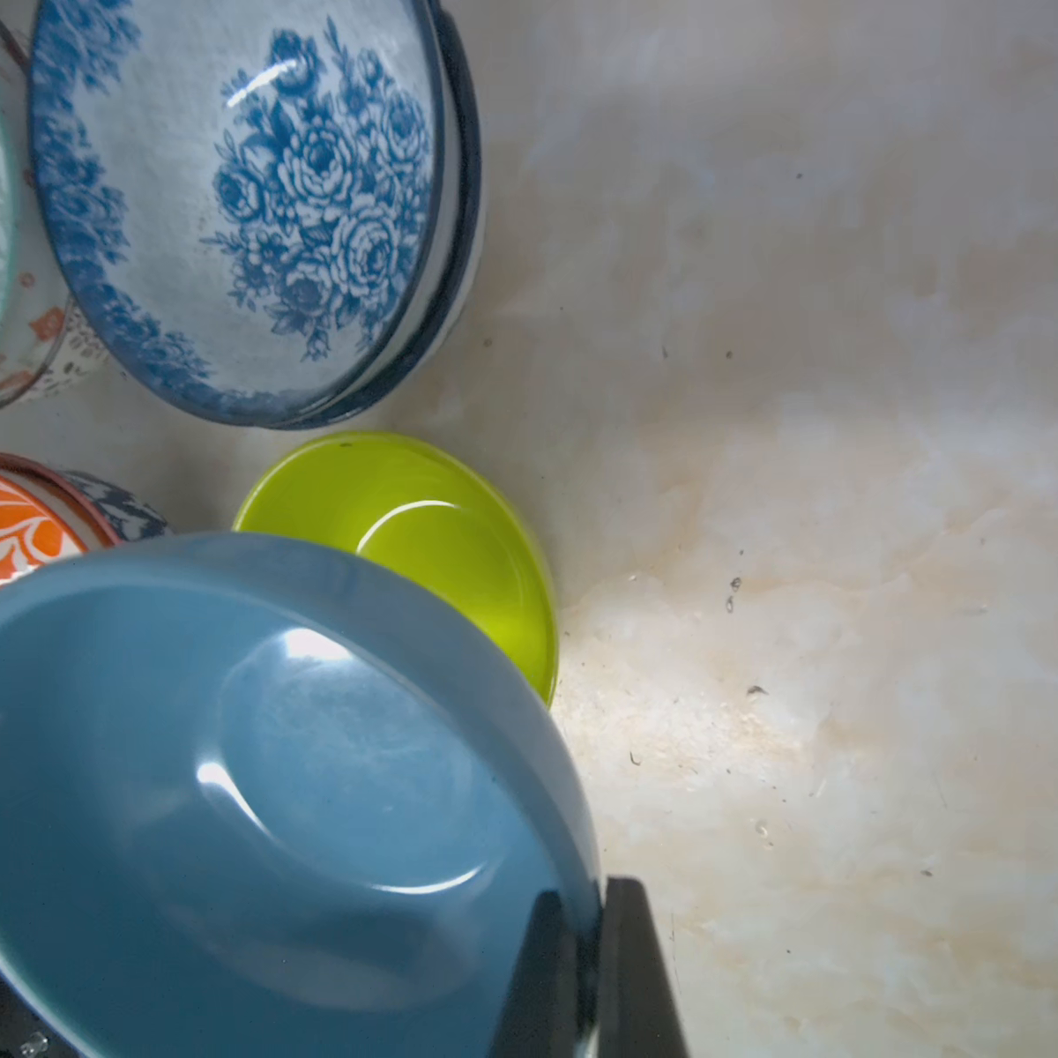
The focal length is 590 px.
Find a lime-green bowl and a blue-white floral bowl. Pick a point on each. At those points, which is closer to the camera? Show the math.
Lime-green bowl: pixel (365, 494), depth ≈ 20.5 cm
Blue-white floral bowl: pixel (259, 145), depth ≈ 17.1 cm
Depths: 17.1 < 20.5
Closer: blue-white floral bowl
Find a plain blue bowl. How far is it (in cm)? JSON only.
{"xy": [253, 813], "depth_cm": 13.2}
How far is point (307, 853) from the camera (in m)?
0.133
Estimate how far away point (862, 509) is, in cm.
18.5
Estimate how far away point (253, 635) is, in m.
0.118
